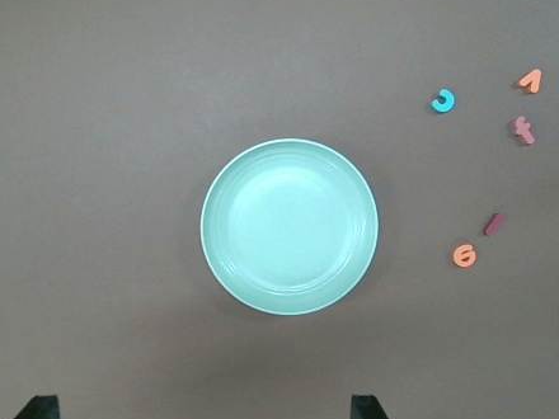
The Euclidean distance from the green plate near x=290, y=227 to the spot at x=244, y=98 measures 15.7 centimeters.
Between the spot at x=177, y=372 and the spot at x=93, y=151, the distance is 28.0 centimeters.
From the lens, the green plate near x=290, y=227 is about 56.9 centimeters away.
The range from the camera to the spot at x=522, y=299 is 59.7 centimeters.
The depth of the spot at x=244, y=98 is 56.2 centimeters.
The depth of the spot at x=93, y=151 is 55.5 centimeters.
